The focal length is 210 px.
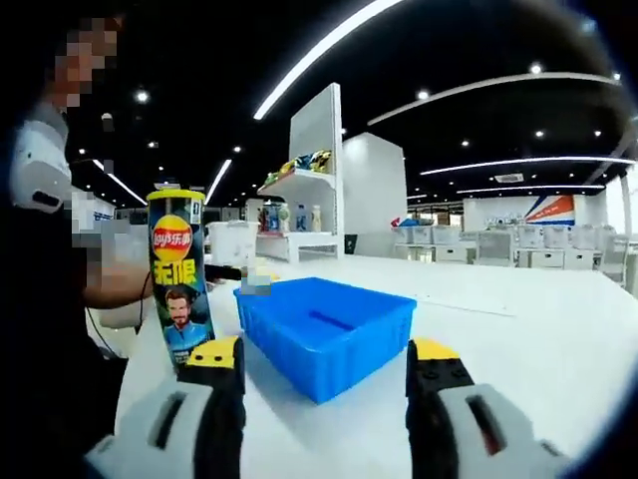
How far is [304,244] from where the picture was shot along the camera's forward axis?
1197mm

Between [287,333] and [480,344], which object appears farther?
[480,344]

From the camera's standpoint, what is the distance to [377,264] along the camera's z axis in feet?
3.380

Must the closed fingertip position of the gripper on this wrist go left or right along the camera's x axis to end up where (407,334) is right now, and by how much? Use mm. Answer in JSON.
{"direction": "right", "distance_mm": 91}

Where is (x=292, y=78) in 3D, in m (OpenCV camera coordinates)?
(-0.393, -1.713, 1.724)

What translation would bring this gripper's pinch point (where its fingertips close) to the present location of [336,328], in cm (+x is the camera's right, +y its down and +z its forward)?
(0.0, 9.5, 20.7)

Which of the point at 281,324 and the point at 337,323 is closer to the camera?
the point at 281,324

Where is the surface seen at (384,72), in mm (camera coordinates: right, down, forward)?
(681, -2089, 1943)

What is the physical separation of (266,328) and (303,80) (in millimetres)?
2943

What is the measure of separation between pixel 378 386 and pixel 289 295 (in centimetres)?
23.7

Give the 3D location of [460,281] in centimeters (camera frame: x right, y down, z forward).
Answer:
(42.3, 13.6, 57.9)

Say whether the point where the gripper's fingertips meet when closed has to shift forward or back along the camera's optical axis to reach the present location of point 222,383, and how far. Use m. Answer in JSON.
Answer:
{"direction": "back", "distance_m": 0.068}

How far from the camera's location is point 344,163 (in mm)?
3325

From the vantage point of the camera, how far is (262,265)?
1.023m

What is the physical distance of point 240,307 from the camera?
0.957 feet

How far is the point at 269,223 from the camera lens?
1422 mm

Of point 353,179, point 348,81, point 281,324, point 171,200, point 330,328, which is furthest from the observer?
point 353,179

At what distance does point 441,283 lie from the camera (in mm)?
583

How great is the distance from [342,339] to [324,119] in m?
1.602

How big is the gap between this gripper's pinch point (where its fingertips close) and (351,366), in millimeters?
84

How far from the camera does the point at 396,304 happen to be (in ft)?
0.879

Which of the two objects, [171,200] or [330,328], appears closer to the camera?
[171,200]

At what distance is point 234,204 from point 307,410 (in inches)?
266.57

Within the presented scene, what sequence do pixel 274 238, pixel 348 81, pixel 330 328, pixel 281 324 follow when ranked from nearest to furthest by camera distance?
pixel 281 324
pixel 330 328
pixel 274 238
pixel 348 81

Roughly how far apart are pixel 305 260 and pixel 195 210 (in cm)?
107.0

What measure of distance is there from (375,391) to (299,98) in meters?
3.286

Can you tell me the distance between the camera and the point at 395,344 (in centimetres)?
22.8
